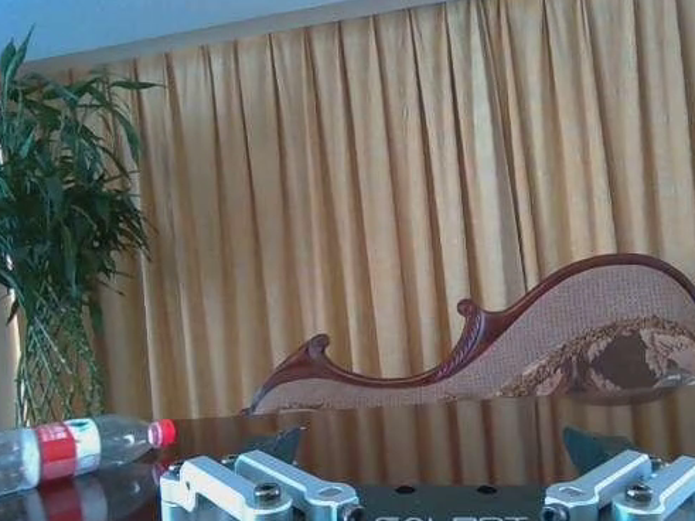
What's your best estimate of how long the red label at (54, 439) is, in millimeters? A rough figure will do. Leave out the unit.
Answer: 55
